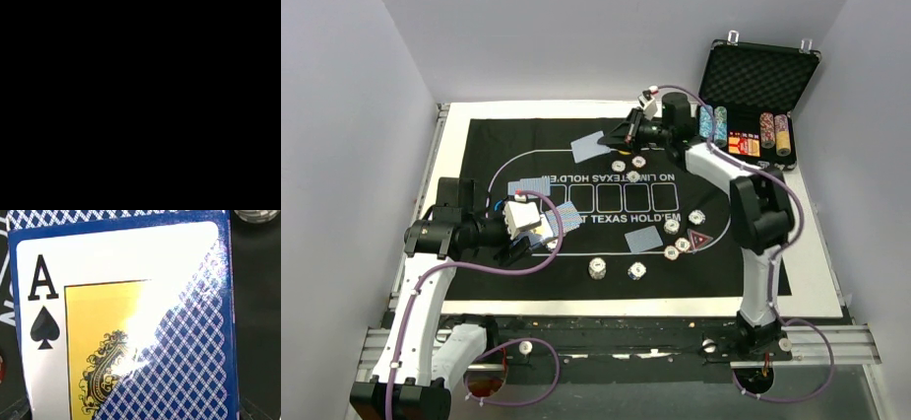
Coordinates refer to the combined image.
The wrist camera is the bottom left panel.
Taking depth into account, the surface at (43, 299) and the surface at (189, 285) are 42 mm apart.
In this image, the depth of the surface at (122, 403) is roughly 118 mm.
The deck box at (134, 403) has a depth from the camera of 117 mm.
Between the surface at (181, 375) and the deck box at (134, 403), the distance is 16 mm.
The camera sees the surface at (83, 241) at a depth of 122 mm.
The estimated distance from the surface at (83, 241) to the surface at (255, 244) is 230 mm.
For the surface at (255, 244) versus the surface at (43, 299), the deeper object is the surface at (255, 244).
From the look of it, the surface at (245, 393) is 314 mm from the camera.
